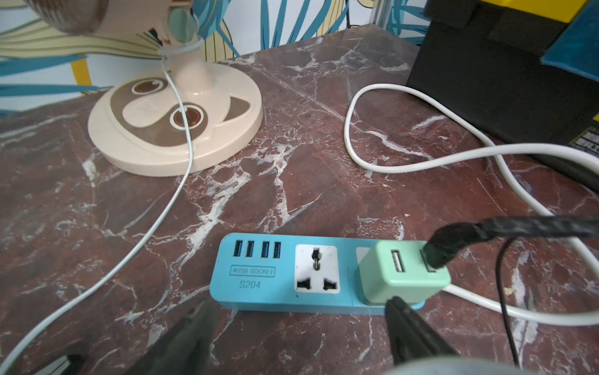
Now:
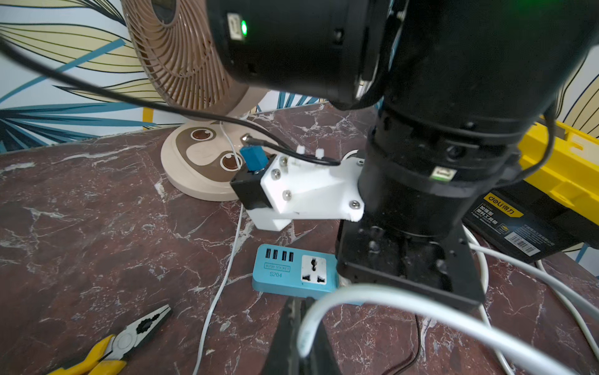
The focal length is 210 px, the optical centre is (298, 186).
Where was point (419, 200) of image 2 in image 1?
moved
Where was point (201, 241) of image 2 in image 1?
[143, 238]
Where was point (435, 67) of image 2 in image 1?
moved
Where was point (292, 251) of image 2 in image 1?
[279, 240]
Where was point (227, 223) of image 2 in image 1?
[185, 207]
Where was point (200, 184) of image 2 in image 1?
[142, 153]
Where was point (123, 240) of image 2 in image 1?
[23, 249]
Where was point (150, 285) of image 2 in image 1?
[55, 318]
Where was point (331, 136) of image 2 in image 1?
[334, 73]
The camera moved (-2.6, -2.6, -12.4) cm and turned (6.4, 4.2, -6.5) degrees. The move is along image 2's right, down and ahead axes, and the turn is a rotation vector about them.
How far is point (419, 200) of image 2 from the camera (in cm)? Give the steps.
Same point in image 1: it moved, so can't triangulate
Estimated depth ≈ 9.6 cm
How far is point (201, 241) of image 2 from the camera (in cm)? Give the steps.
Same point in image 1: (143, 238)
Lens distortion: small
Corrected for the turn = (143, 238) rotated by (-6.4, -4.2, 6.5) degrees = (105, 247)
Parallax in x = 105 - 201 = -96 px
Pixels from centre = 105 - 298 = -193 px
Depth = (focal length · move right - pixels from centre · move ahead) / parallax = (210 · (-2.6) - (-193) · (-12.4)) / (-96) = (-546 - 2393.2) / (-96) = -2939.2 / (-96) = 30.6 cm
